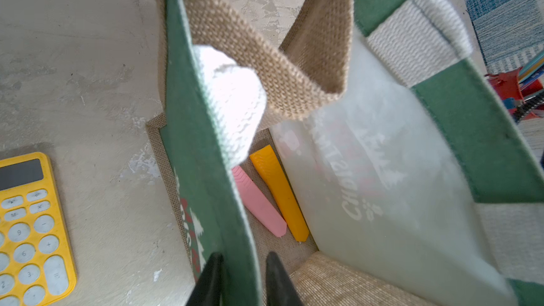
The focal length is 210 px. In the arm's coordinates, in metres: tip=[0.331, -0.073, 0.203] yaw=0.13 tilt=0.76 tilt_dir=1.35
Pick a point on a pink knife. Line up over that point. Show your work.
Pink knife: at (256, 200)
Spot straight below the gripper: (199, 219)
Gap right in the image ≈ 0.073 m
Gap up in the image ≈ 0.022 m
Image right, in the arm's axes = (cos(yaw), sin(yaw)) = (cos(0.13), sin(0.13)) = (0.992, 0.130)
Image up, in the arm's axes = (-sin(yaw), cos(yaw)) = (-0.130, 0.992)
Move = gap right × image right + gap up × image up = 0.073 × (0.992, 0.130) + 0.022 × (-0.130, 0.992) = (0.070, 0.031) m
Target = tip + move = (0.331, -0.073) + (0.070, 0.031) = (0.401, -0.042) m
Length of the move = √(0.070² + 0.031²) = 0.077 m
Lined up before the move (within 0.02 m)? 0.077 ≥ 0.02, so no
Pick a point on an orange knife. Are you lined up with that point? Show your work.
Orange knife: at (281, 194)
Spot straight below the gripper: (199, 219)
Gap right in the image ≈ 0.116 m
Gap up in the image ≈ 0.029 m
Image right, in the arm's axes = (cos(yaw), sin(yaw)) = (cos(0.13), sin(0.13)) = (0.992, 0.130)
Image up, in the arm's axes = (-sin(yaw), cos(yaw)) = (-0.130, 0.992)
Move = gap right × image right + gap up × image up = 0.116 × (0.992, 0.130) + 0.029 × (-0.130, 0.992) = (0.111, 0.044) m
Target = tip + move = (0.331, -0.073) + (0.111, 0.044) = (0.442, -0.029) m
Length of the move = √(0.111² + 0.044²) = 0.119 m
Lined up (within 0.02 m)? 0.119 ≥ 0.02, so no
